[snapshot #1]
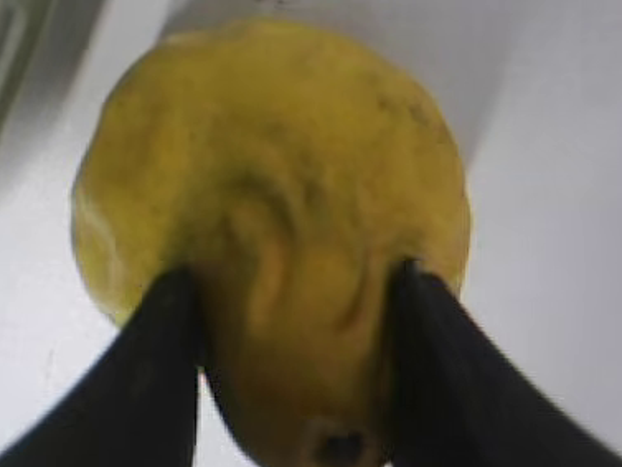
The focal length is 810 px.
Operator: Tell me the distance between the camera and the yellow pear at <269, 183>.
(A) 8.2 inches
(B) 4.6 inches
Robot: B
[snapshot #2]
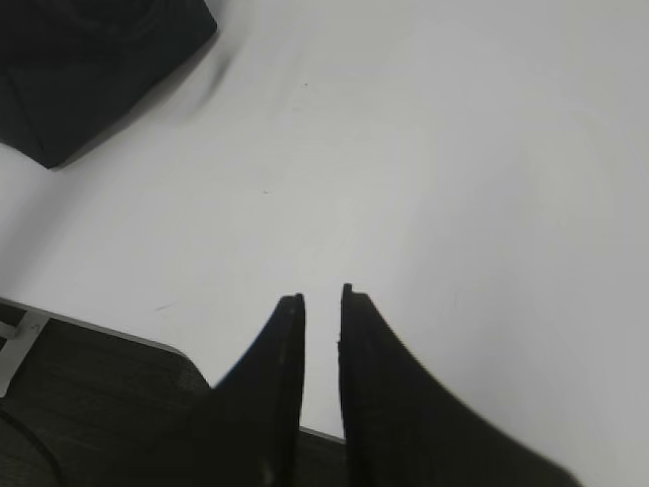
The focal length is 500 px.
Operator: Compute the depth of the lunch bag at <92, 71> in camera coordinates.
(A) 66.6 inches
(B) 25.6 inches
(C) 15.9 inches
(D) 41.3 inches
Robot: C
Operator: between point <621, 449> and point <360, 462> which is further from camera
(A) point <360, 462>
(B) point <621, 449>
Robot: B
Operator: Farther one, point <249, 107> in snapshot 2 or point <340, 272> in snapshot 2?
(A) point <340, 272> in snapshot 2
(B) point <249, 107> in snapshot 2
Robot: B
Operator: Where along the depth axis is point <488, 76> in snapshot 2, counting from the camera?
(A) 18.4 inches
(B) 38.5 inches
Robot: A
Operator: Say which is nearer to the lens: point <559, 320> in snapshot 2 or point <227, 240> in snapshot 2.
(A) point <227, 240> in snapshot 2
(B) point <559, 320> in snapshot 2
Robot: B
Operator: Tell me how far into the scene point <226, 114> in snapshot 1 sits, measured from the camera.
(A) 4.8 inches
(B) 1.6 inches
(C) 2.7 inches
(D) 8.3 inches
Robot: A
